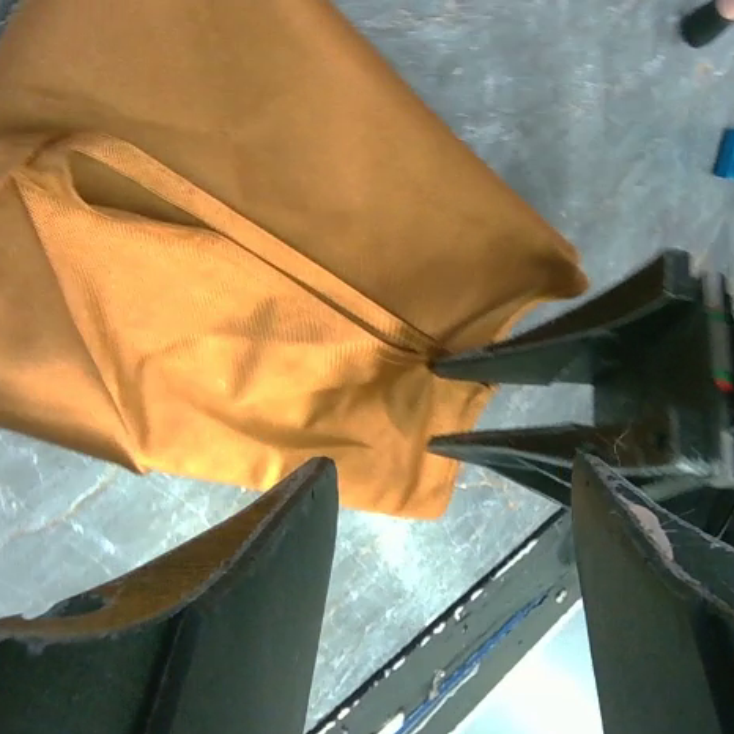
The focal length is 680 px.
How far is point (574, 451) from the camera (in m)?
0.27
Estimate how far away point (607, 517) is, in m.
0.11
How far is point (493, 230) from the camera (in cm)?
29.2
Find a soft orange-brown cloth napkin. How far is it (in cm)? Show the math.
Position in the image: (200, 240)
Opposite edges: (110, 459), (366, 41)
Span in the image = √((366 − 110)² + (459 − 41)²) = 490 px
True span ≈ 15.2 cm
Depth = focal length × true span / span in the image = 680 × 15.2 / 490 = 21.1 cm
